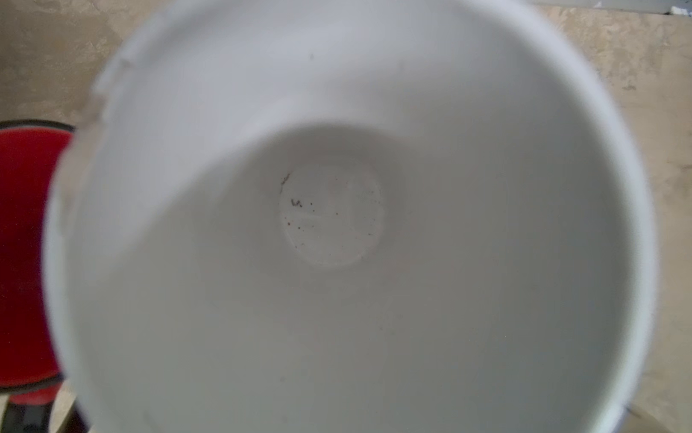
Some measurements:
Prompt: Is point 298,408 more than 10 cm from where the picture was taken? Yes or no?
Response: No.

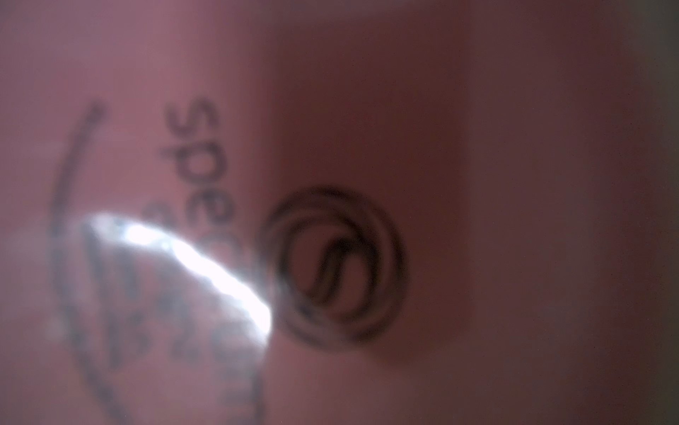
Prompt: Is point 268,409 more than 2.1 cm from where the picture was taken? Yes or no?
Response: Yes.

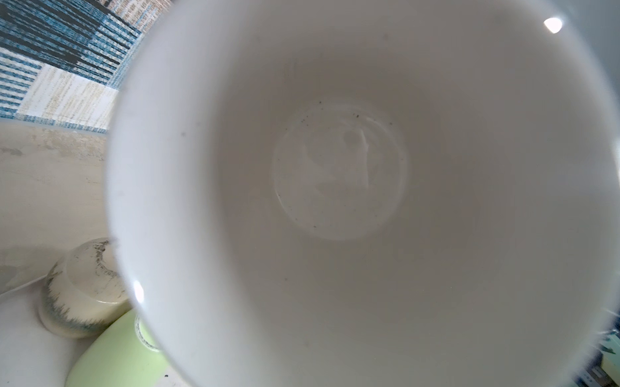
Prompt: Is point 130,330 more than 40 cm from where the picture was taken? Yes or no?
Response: No.

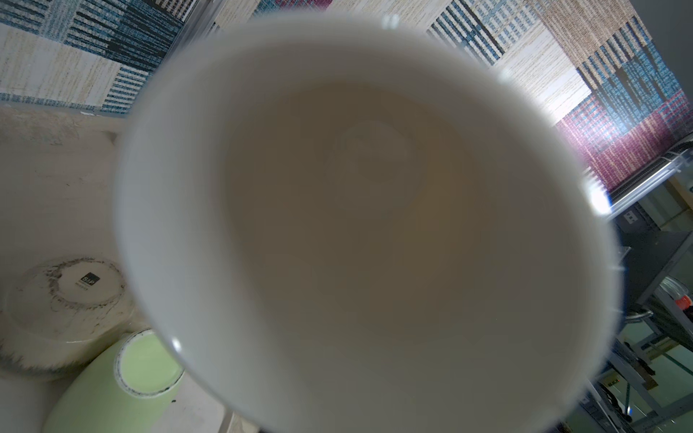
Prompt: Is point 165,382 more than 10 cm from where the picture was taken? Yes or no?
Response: Yes.

